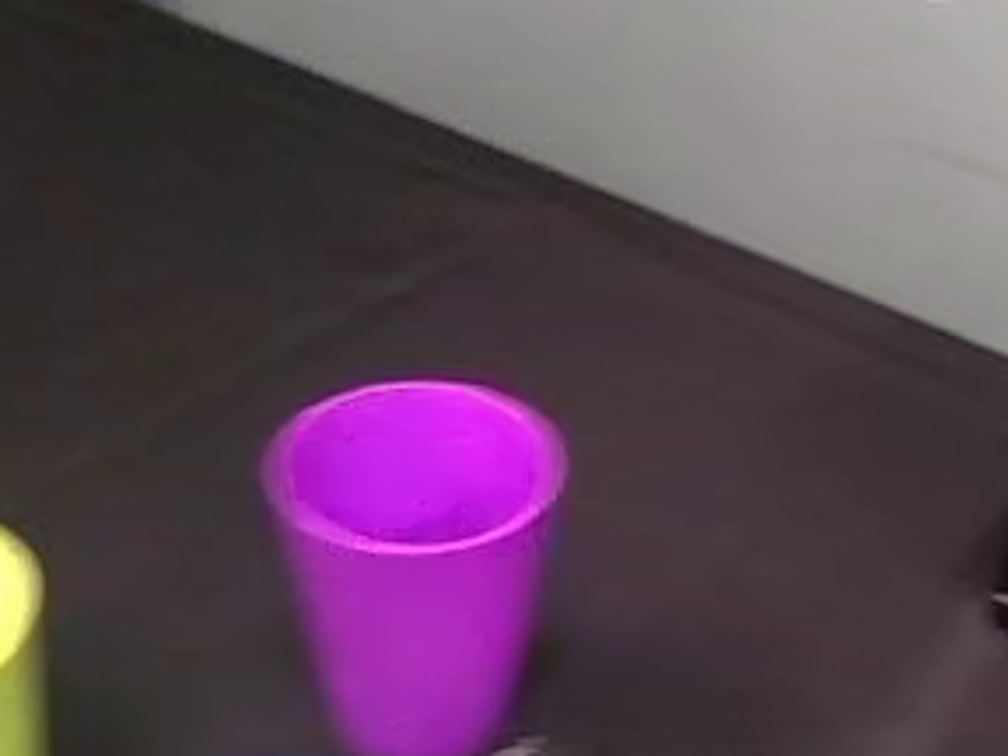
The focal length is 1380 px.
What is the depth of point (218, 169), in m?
0.600
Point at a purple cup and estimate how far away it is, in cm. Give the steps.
Location: (414, 491)
Edge pixels: (392, 383), (488, 746)
Size in pixels = √((488 − 392)² + (746 − 383)²) = 375 px
True size ≈ 9.4 cm
Distance = focal length × true size / size in pixels = 1380 × 9.4 / 375 = 34.6 cm
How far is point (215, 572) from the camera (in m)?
0.396
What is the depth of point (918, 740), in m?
0.374
